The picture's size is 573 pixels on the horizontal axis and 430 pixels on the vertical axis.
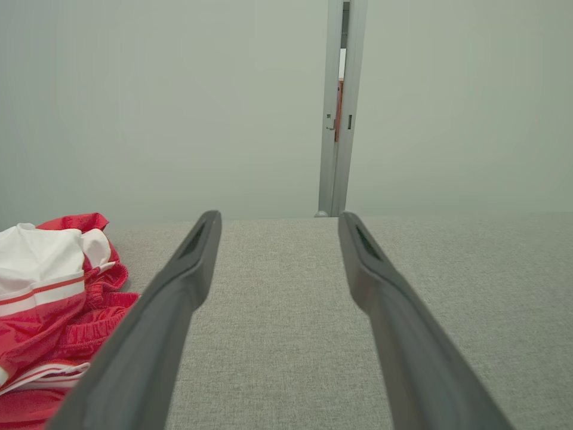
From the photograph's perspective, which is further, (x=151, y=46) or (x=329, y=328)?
(x=151, y=46)

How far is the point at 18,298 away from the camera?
20.7 cm

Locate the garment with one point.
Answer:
(6, 316)

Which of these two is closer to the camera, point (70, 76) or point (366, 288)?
point (366, 288)

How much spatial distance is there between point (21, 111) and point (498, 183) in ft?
4.055

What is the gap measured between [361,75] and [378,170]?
23.9cm

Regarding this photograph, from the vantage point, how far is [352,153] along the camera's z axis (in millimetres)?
748

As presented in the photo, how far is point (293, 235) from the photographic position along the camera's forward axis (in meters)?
0.439

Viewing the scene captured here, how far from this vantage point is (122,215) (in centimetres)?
76.5

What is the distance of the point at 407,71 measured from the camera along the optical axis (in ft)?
2.204

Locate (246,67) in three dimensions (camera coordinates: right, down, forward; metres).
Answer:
(-0.091, -0.334, 0.638)

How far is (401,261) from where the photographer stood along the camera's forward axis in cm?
37.4

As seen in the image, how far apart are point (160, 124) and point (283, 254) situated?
0.496m

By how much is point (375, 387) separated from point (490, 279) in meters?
0.211

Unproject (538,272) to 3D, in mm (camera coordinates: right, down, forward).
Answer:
(304, 70, 361)

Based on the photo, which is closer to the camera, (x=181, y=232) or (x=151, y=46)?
(x=181, y=232)

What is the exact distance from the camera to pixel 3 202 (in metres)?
0.717

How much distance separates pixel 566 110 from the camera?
74.0cm
